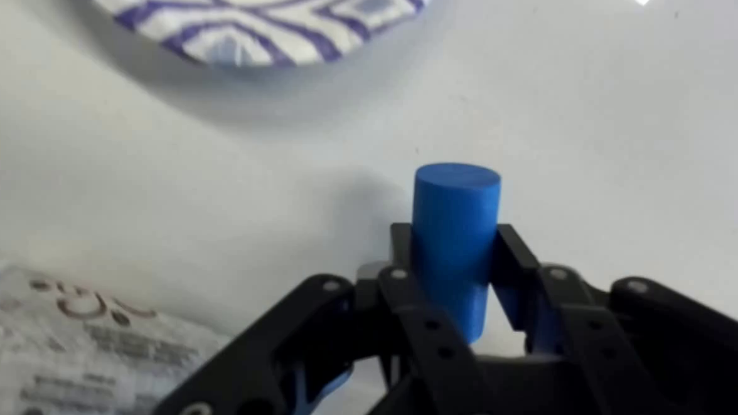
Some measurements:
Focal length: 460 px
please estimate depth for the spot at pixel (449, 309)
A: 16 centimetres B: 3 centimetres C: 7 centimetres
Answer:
A
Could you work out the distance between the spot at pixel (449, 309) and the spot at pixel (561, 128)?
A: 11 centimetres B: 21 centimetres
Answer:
A
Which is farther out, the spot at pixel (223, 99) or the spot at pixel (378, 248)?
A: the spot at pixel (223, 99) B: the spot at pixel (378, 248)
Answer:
B
